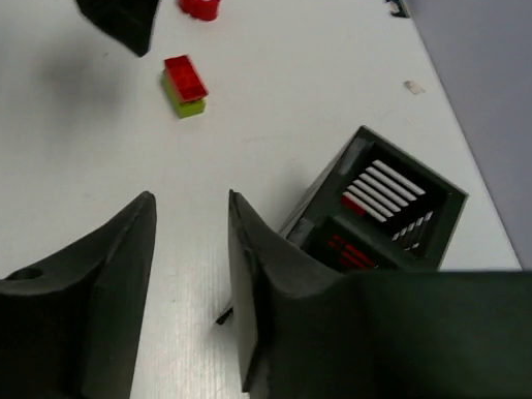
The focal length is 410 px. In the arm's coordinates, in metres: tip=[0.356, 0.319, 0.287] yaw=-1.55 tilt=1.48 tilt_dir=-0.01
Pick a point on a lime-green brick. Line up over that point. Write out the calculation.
Lime-green brick: pixel (184, 110)
Where the gripper would land: (136, 333)
Offset right in the picture ≈ 0.030 m
Offset up in the picture ≈ 0.244 m
Picture right, in the arm's axes = (cos(yaw), sin(yaw)) = (cos(-1.55), sin(-1.55)) = (0.021, -1.000)
Picture up, in the arm's axes = (-sin(yaw), cos(yaw)) = (1.000, 0.021)
Move = offset right × picture right + offset up × picture up = 0.030 × (0.021, -1.000) + 0.244 × (1.000, 0.021) = (0.245, -0.025) m
New position = tip + move = (0.356, 0.319) + (0.245, -0.025) = (0.601, 0.294) m
Distance to move = √(0.245² + (-0.025)²) = 0.246 m
Lined up already (within 0.02 m)? 0.246 ≥ 0.02, so no
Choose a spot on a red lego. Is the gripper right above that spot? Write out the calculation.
Red lego: pixel (186, 83)
Where the gripper would land: (136, 333)
Offset right in the picture ≈ 0.028 m
Offset up in the picture ≈ 0.264 m
Picture right, in the arm's axes = (cos(yaw), sin(yaw)) = (cos(-1.55), sin(-1.55)) = (0.021, -1.000)
Picture up, in the arm's axes = (-sin(yaw), cos(yaw)) = (1.000, 0.021)
Move = offset right × picture right + offset up × picture up = 0.028 × (0.021, -1.000) + 0.264 × (1.000, 0.021) = (0.265, -0.022) m
New position = tip + move = (0.356, 0.319) + (0.265, -0.022) = (0.621, 0.297) m
Distance to move = √(0.265² + (-0.022)²) = 0.266 m
Lined up (within 0.02 m)? 0.266 ≥ 0.02, so no
